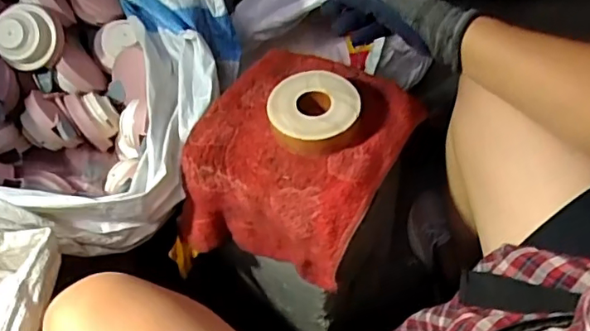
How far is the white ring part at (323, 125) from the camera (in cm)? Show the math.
Edges: (266, 110), (361, 110)
Real size ≈ 10.4 cm
Size in the image = 361 − 266 = 95 px
Focal length ≈ 550 px
Depth = focal length × real size ÷ size in the image = 550 × 10.4 ÷ 95 = 60.2 cm
